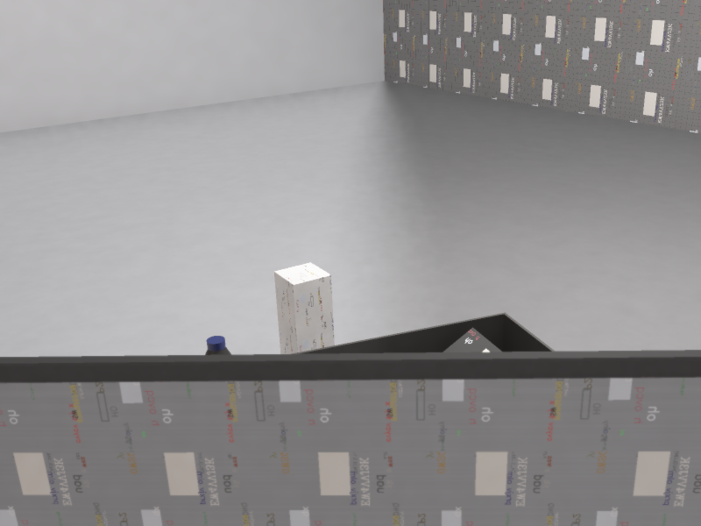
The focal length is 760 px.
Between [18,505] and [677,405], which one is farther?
[18,505]

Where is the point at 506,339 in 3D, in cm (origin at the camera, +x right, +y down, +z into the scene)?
(26.1, 12.9, 128.2)

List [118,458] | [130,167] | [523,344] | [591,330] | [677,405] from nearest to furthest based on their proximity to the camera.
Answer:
[677,405] < [118,458] < [523,344] < [591,330] < [130,167]

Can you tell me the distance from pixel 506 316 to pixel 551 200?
3.566 feet

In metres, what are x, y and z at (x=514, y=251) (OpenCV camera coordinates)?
(0.405, -0.029, 1.882)

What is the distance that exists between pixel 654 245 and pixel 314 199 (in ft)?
3.278

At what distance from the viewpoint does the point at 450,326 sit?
4.093ft

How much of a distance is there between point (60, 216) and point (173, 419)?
2132 millimetres

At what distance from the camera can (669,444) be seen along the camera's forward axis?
0.329 meters

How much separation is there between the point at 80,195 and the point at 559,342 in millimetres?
1712

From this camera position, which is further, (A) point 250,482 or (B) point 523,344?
(B) point 523,344

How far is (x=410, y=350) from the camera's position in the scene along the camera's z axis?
4.058 ft

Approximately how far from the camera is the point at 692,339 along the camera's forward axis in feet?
4.654

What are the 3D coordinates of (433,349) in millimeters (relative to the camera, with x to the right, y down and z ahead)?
(136, 142, 1251)

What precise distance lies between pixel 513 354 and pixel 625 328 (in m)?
1.242

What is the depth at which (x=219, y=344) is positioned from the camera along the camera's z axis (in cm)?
123.7

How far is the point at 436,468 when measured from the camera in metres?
0.339

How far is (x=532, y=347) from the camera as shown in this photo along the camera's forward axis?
1.202 meters

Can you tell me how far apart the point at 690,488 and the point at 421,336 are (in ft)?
2.951

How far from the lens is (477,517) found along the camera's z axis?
0.347 metres

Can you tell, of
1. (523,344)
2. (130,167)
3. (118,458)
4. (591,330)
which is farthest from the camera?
(130,167)

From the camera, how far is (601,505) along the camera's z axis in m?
0.342
